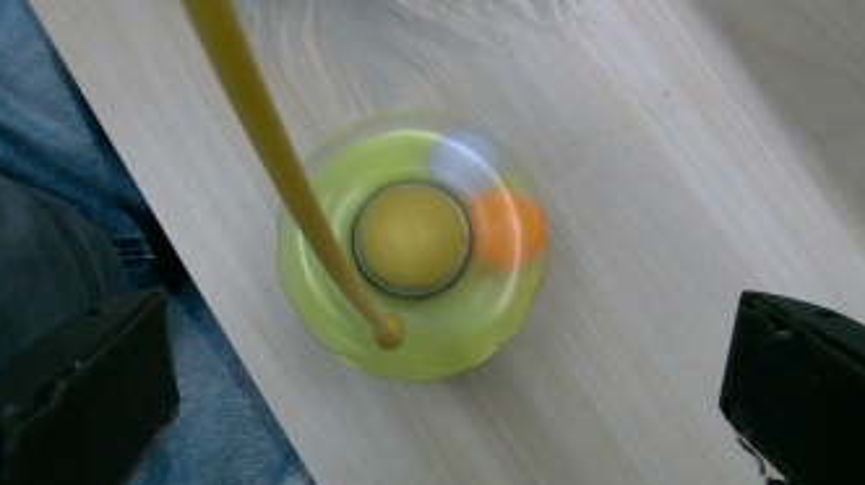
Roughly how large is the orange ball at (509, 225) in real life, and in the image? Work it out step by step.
Actual span ~ 2.4 cm
Edge pixels: (509, 191), (509, 269)
Apparent span = 269 - 191 = 78 px
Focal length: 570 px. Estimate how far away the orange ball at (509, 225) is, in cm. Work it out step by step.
Depth = focal length * actual span / apparent span = 570 * 2.4 / 78 = 17.5 cm
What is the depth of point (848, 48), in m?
0.22
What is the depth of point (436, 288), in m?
0.17
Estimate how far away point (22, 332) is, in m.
0.23
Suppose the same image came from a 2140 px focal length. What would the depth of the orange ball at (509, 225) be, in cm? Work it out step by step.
Depth = focal length * actual span / apparent span = 2140 * 2.4 / 78 = 65.8 cm
